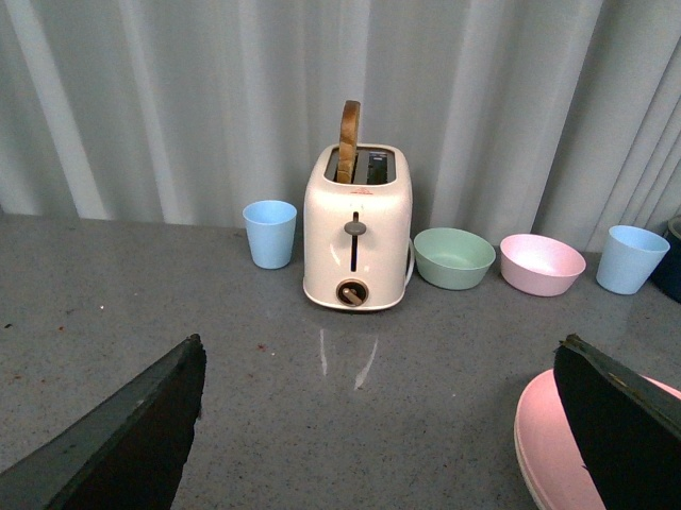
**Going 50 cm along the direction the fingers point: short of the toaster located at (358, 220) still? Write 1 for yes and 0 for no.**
0

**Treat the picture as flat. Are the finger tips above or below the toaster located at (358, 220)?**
below

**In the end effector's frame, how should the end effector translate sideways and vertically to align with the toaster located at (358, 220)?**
right: 1.2 cm / down: 12.9 cm

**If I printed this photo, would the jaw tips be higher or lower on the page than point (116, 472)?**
higher

